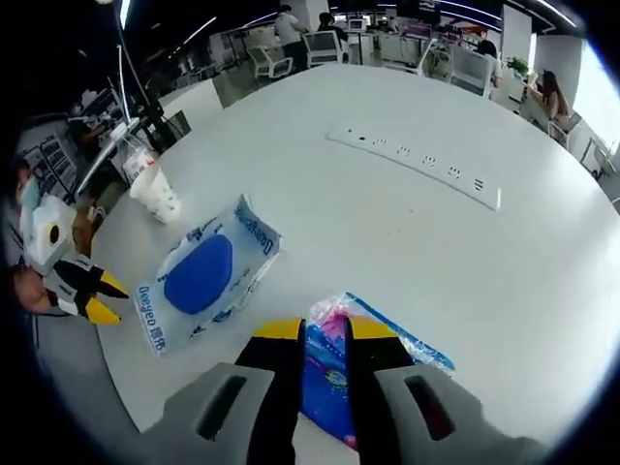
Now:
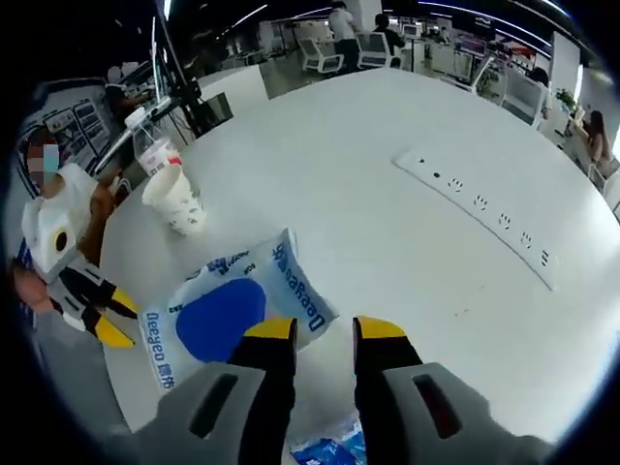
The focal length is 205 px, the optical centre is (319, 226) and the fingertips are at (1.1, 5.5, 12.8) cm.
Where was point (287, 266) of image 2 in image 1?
[244, 216]
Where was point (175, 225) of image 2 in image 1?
[157, 213]
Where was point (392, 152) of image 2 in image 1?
[327, 130]
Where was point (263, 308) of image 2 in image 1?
[230, 255]
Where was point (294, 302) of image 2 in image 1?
[252, 241]
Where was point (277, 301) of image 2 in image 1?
[240, 245]
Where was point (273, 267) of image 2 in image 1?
[235, 221]
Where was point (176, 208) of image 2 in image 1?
[158, 196]
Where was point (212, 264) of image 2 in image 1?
[190, 235]
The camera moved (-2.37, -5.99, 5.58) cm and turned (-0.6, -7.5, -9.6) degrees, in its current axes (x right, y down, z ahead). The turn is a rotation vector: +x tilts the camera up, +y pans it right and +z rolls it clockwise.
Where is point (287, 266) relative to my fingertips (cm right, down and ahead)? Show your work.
Same point in image 1: (244, 216)
Lens distortion: small
With the camera's turn undone = (244, 216) rotated by (0.6, 7.5, 9.6) degrees = (276, 205)
Disparity in y = 205 - 266 = -61 px
Pixels from centre = 205 - 226 = -21 px
Depth = (focal length * move down - pixels from centre * move ahead) / disparity = (205 * (-5.99) - (-21) * 5.58) / (-61) = (-1227.95 - (-117.18)) / (-61) = -1110.77 / (-61) = 18.2 cm
Right of the camera ~ -2.9 cm
Down from the camera ~ 3.7 cm
From the fingertips = (right, down, depth) - fingertips = (-2.9, 3.7, 18.2) - (1.1, 5.5, 12.8) = (-4.0, -1.8, 5.4) cm
Would closing now pinch that exact spot? no
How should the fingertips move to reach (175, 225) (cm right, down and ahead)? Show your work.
Same point in image 1: (157, 213)
Lens distortion: too large to triangulate
Depth ~ 21.3 cm
Right of the camera ~ -18.2 cm
Down from the camera ~ -0.2 cm
From the fingertips = (right, down, depth) - fingertips = (-18.2, -0.2, 21.3) - (1.1, 5.5, 12.8) = (-19.3, -5.7, 8.5) cm
Would closing now pinch that exact spot? no
